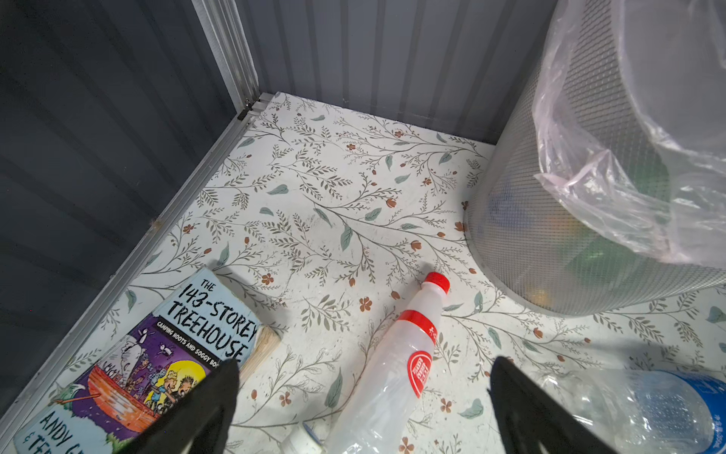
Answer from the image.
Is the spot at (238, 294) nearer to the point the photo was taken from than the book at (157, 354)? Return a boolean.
false
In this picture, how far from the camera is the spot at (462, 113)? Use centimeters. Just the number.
46.4
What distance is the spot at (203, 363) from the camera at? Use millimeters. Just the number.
252
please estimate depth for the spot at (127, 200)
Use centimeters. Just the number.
36.3
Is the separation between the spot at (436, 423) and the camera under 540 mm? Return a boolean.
true
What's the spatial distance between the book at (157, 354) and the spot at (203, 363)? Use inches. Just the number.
2.0
